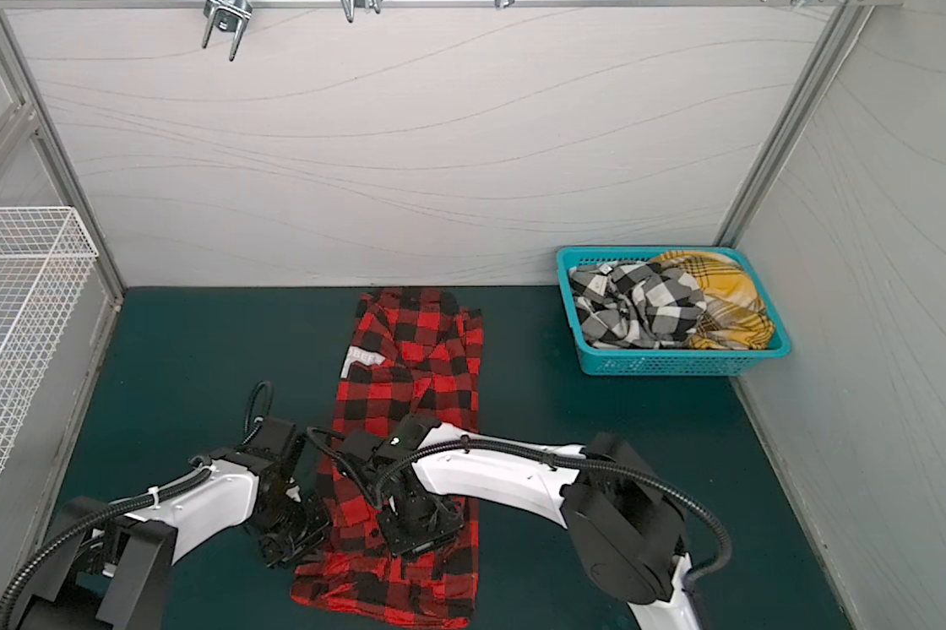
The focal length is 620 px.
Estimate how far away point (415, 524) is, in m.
0.771
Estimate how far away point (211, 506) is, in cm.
59.5
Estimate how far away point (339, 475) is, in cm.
77.1
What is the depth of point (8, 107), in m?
0.934
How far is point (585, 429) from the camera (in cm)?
106.7
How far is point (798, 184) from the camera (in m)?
1.019
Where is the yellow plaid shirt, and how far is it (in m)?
(734, 315), 1.052 m
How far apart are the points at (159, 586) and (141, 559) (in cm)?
2.8
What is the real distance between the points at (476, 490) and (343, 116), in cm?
64.9
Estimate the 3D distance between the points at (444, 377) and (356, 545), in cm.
32.8
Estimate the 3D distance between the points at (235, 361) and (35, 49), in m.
0.561
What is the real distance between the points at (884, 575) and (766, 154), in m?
0.665
